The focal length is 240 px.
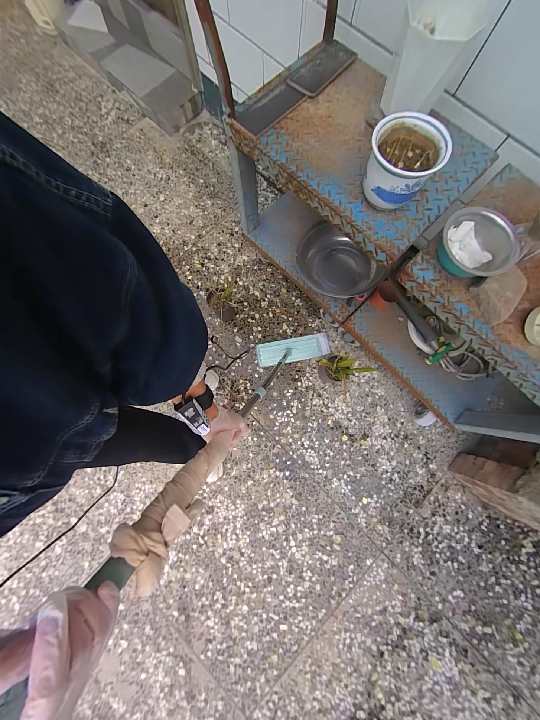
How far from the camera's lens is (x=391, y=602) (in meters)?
1.05

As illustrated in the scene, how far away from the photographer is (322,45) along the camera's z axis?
68.1 centimetres

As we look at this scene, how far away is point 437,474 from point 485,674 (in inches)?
30.28

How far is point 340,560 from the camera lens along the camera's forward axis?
1.09 meters

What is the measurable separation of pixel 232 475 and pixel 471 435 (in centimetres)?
119.0

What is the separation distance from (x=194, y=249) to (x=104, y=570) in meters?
1.41

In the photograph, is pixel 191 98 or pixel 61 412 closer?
pixel 61 412

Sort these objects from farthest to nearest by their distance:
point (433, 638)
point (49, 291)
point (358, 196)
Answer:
point (433, 638) → point (358, 196) → point (49, 291)

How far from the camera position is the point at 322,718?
96.7 centimetres

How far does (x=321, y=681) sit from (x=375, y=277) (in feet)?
5.54

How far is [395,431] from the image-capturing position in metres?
1.18

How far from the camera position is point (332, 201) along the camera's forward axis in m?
0.62

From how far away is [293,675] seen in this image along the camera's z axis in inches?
39.65

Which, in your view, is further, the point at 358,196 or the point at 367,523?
the point at 367,523

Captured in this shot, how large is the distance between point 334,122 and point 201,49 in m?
1.09

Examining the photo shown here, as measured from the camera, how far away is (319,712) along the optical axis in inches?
38.24

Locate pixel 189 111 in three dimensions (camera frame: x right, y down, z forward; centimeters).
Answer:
(-47.1, -145.0, 138.3)

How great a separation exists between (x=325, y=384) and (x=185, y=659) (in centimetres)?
135.9

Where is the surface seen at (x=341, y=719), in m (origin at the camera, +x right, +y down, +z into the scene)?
(0.291, 1.463, 0.966)

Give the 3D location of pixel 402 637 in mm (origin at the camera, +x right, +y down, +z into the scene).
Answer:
(565, 1186, 1015)

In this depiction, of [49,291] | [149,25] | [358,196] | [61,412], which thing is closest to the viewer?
[49,291]

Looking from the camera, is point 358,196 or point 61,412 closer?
point 61,412

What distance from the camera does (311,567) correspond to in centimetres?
107.9
